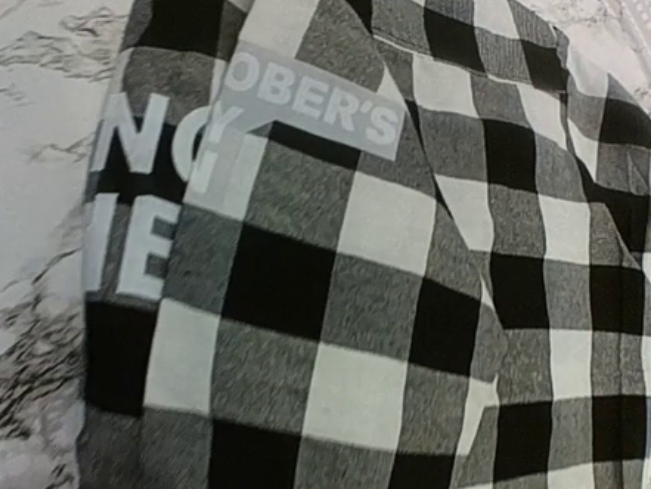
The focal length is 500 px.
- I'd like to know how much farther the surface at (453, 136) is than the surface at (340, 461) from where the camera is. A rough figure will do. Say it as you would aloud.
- eight centimetres
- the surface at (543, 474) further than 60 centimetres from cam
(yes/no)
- no
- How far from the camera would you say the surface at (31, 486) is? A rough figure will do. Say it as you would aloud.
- fifteen centimetres
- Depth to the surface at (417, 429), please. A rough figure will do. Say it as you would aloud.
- nineteen centimetres
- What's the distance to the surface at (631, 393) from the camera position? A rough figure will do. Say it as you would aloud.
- twenty-five centimetres
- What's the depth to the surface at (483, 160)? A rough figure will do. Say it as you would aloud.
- twenty-six centimetres
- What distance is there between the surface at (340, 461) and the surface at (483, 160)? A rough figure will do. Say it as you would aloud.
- seventeen centimetres
